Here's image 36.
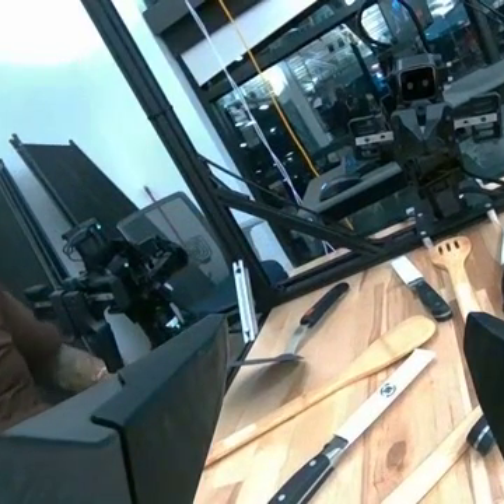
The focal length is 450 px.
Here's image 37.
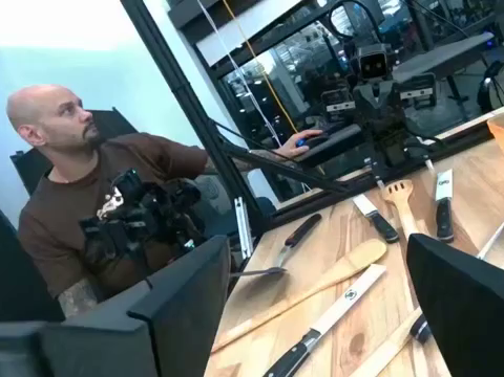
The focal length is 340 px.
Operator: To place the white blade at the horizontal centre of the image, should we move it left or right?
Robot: left
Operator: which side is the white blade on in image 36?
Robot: right
